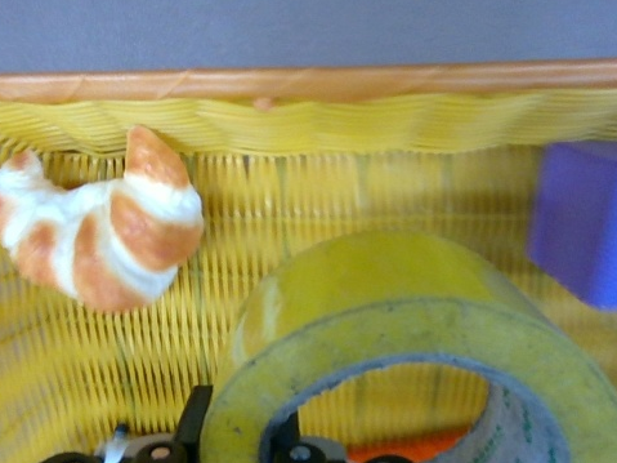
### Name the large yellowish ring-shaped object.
A roll of tape

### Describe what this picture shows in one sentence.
A yellow woven basket holds a toy croissant, a large roll of yellowish tape and a purple block-like object, with black gripper parts and something orange at the bottom edge.

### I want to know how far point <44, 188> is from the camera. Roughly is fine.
about 227 mm

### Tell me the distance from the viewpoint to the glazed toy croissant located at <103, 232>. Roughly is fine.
about 218 mm

